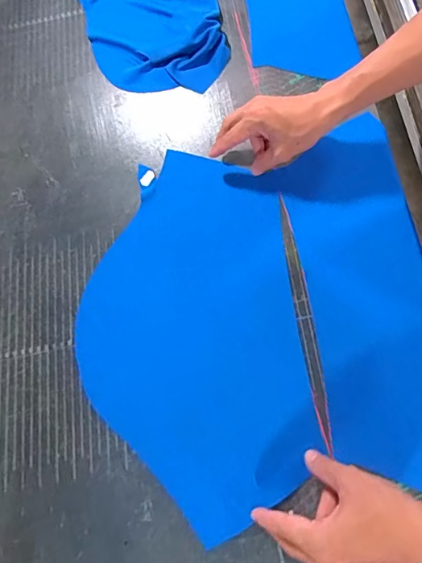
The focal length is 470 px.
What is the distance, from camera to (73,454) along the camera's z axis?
605 millimetres

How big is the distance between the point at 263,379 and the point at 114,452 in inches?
7.04

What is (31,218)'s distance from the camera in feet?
2.159

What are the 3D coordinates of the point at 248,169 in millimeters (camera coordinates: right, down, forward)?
(51, -152, 613)

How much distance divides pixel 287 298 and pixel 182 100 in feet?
1.021

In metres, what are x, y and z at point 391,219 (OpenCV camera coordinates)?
(0.226, -0.080, 0.569)

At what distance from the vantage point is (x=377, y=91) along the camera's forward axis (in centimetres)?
47.9

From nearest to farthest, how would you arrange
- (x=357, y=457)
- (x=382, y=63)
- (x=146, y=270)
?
(x=382, y=63) → (x=357, y=457) → (x=146, y=270)

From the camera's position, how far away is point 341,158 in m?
0.583

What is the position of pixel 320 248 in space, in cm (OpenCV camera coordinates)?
(13.8, -4.6, 58.5)

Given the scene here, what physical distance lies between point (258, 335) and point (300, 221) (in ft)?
0.479

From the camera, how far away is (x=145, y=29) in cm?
66.1

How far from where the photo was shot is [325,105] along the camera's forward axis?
1.637 feet

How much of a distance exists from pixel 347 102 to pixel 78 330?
1.374 feet

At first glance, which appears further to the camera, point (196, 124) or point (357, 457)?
point (196, 124)

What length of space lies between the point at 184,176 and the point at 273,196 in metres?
0.122

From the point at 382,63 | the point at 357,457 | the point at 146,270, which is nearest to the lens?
the point at 382,63

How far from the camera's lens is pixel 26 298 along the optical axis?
0.644 metres

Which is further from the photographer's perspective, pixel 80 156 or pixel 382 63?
pixel 80 156

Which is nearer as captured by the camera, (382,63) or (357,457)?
(382,63)

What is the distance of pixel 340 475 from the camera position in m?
0.498

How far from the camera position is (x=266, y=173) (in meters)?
0.602

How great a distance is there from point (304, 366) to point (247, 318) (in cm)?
8.5
